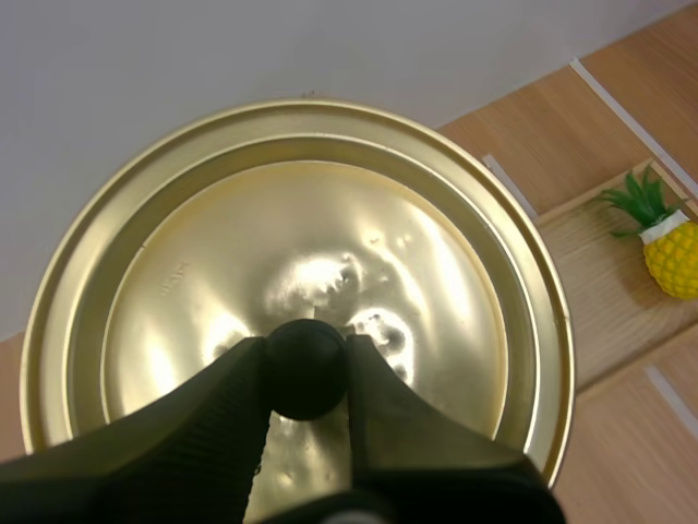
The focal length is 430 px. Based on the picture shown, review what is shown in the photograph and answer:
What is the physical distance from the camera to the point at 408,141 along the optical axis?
151 millimetres

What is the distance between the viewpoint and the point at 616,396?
0.377m

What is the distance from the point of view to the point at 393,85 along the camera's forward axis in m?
0.366

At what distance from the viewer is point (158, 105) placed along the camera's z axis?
269 mm

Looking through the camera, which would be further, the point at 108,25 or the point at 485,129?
the point at 485,129

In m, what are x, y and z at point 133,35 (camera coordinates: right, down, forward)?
(-0.119, -0.120, 0.224)

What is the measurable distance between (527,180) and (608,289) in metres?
0.141

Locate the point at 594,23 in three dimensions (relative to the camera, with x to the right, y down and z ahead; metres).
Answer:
(0.251, -0.250, 0.442)

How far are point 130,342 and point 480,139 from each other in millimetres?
442

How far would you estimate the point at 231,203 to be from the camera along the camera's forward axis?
0.498 ft

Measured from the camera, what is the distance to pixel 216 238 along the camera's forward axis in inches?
5.88

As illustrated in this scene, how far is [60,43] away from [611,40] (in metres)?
0.547

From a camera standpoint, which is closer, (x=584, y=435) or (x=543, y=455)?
(x=543, y=455)

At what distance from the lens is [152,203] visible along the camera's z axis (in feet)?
0.472

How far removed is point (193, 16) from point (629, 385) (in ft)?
1.451

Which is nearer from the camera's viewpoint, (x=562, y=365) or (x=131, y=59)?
(x=562, y=365)

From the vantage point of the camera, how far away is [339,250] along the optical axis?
0.151 m

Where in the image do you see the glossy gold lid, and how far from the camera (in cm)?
(327, 207), 15.3 cm
